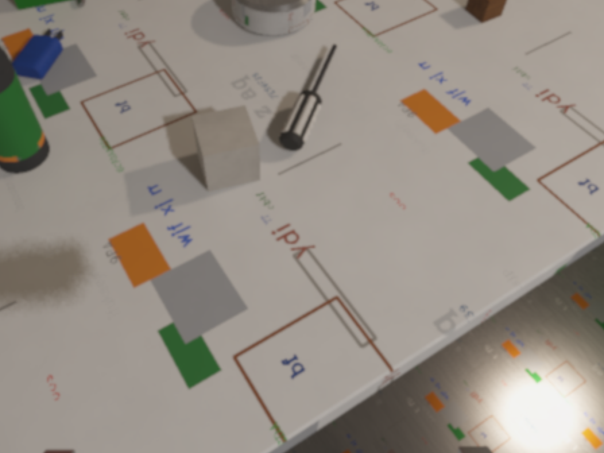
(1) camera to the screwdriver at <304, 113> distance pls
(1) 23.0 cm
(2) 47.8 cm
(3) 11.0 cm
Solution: (2) 47.8 cm
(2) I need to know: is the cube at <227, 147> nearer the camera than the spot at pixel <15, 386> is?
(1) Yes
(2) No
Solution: (2) No
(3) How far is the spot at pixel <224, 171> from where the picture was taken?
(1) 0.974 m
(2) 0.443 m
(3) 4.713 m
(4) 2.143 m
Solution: (2) 0.443 m
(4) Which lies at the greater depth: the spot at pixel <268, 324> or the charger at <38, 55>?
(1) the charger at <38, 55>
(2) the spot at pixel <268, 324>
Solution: (1) the charger at <38, 55>
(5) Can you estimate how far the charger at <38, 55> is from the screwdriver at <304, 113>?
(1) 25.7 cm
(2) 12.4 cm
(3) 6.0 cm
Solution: (1) 25.7 cm
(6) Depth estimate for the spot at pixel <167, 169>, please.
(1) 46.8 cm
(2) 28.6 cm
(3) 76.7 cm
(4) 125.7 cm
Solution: (1) 46.8 cm
